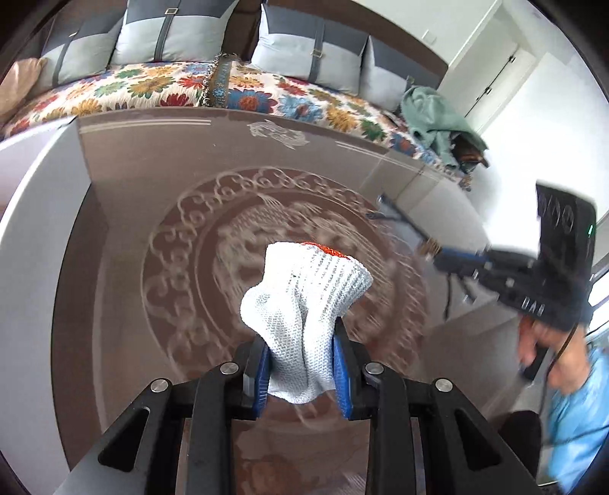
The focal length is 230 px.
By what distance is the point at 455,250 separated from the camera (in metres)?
0.168

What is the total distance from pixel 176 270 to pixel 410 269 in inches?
12.35

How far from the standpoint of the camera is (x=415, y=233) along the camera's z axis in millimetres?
186

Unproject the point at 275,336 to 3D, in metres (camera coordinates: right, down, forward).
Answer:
(-0.010, 0.030, 0.097)

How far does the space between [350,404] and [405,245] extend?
337 millimetres

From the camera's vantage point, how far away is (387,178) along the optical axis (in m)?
0.445

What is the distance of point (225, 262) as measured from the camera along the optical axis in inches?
9.06

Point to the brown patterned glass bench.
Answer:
[153, 190]

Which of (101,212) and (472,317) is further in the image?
(472,317)

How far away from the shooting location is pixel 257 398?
67mm

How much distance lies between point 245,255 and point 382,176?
0.347m

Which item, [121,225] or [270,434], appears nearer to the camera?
[270,434]

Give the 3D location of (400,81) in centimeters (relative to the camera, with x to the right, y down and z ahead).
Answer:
(58.5, -104.4, 94.0)

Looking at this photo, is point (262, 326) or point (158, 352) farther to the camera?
point (158, 352)

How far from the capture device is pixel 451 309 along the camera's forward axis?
0.324 meters

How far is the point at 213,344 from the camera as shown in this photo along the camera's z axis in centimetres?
18.8

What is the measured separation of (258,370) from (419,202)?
49.9cm

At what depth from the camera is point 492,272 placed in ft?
0.436

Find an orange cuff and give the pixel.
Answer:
[331, 251]
